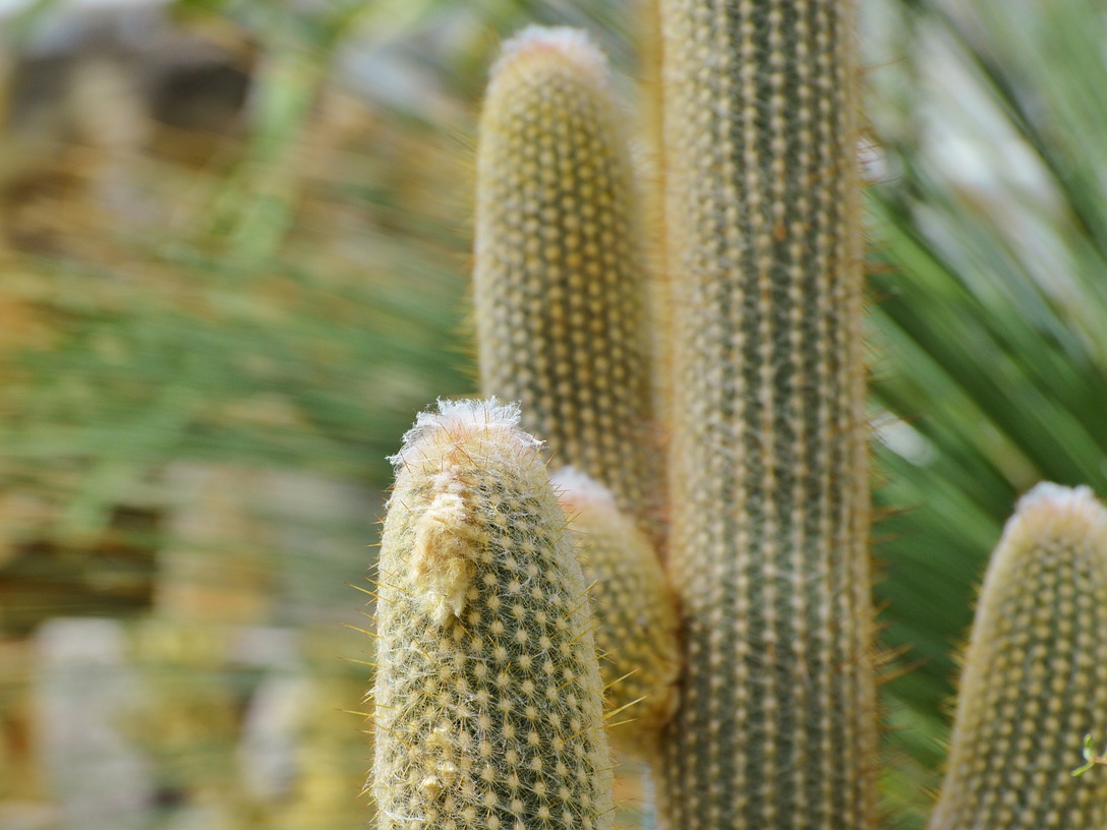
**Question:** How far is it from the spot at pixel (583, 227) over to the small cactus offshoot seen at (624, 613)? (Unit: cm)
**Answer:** Estimated: 12.8 cm.

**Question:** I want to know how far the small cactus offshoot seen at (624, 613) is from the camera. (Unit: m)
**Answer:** I'd estimate 0.554 m.

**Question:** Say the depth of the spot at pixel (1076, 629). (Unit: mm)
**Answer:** The camera is 545 mm from the spot at pixel (1076, 629).

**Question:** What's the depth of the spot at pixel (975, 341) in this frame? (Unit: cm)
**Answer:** Around 78.0 cm.

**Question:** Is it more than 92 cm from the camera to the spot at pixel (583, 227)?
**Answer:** no

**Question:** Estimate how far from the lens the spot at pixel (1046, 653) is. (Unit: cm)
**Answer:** 54.6 cm.

